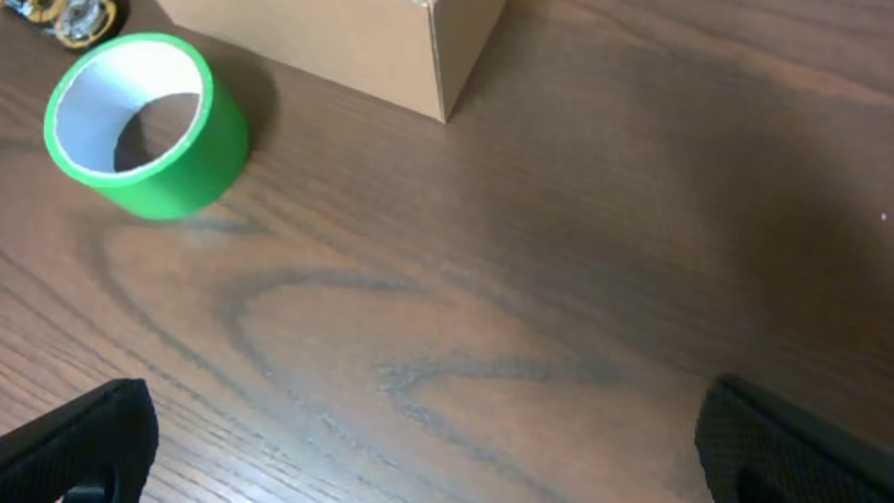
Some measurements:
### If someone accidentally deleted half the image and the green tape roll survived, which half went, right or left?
right

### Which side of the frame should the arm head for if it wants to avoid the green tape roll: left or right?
right

